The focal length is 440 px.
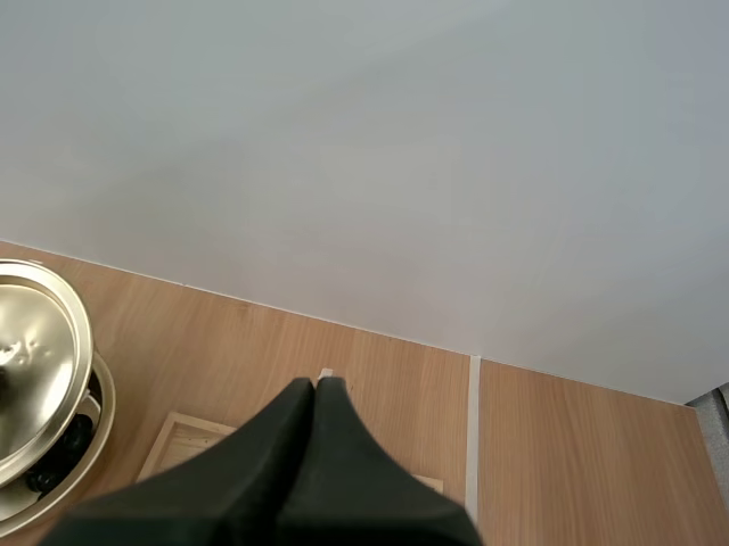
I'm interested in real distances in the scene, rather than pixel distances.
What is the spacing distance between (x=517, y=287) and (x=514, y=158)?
14.4cm

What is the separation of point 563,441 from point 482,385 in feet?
0.331

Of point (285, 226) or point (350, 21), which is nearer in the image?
point (350, 21)

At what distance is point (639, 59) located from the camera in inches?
9.36

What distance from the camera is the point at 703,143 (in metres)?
0.267

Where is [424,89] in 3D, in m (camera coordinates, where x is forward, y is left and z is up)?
(0.274, -0.035, 0.117)

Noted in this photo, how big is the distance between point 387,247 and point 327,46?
0.587ft

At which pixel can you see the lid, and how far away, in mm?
(34, 364), 323 mm

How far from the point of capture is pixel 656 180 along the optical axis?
0.292m

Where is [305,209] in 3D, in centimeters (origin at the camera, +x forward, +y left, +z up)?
(37.8, 5.2, 5.8)

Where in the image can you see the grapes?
[63, 449]

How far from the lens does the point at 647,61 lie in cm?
23.8

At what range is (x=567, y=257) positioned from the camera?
363 millimetres

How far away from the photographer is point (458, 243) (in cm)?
37.6

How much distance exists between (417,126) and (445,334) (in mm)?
263

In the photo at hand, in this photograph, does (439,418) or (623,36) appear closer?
(623,36)

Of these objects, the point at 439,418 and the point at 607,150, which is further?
the point at 439,418

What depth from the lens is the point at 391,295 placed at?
0.452 meters

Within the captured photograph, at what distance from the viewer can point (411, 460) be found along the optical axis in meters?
0.435
